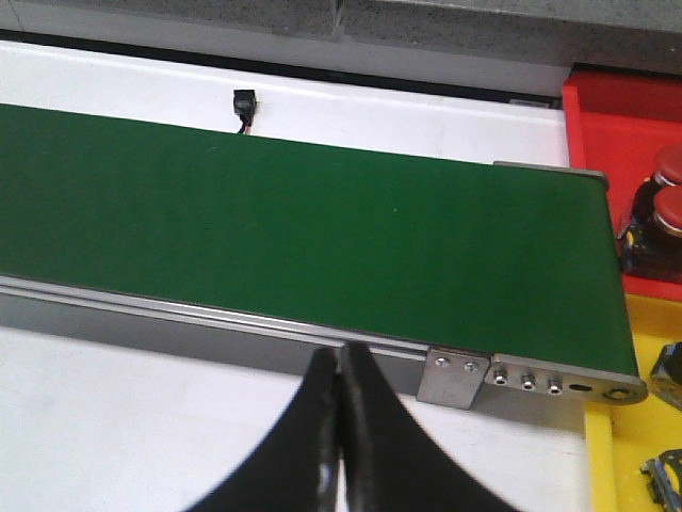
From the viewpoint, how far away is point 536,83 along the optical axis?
0.511m

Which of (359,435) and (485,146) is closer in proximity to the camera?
(359,435)

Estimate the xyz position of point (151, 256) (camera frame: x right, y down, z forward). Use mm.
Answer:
(-113, 8, 322)

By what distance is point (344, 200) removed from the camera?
35.1cm

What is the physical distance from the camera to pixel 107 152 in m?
0.379

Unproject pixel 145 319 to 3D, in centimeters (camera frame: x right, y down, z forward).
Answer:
(-11.6, 4.6, 31.9)

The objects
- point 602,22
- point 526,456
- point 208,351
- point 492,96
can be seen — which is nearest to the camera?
point 526,456

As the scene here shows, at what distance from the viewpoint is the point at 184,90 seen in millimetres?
540

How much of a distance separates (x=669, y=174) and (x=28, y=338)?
45.1 centimetres

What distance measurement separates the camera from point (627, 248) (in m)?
0.369

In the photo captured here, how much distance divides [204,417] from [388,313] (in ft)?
0.450

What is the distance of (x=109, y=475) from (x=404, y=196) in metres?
0.248

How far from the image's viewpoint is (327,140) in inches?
19.38

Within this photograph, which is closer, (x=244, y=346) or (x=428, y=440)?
(x=428, y=440)

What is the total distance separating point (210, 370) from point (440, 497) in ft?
1.018

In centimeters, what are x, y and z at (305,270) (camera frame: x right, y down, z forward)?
(-1.9, 1.6, 31.6)

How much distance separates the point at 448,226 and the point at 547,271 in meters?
0.065

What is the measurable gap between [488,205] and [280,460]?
0.302 m

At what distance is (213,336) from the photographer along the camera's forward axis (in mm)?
324

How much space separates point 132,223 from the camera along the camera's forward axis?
0.338m

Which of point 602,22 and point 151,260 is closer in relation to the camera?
point 151,260

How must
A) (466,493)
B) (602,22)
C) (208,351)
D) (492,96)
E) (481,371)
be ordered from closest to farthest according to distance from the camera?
(466,493) < (481,371) < (208,351) < (602,22) < (492,96)

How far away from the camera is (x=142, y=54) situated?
22.77 inches
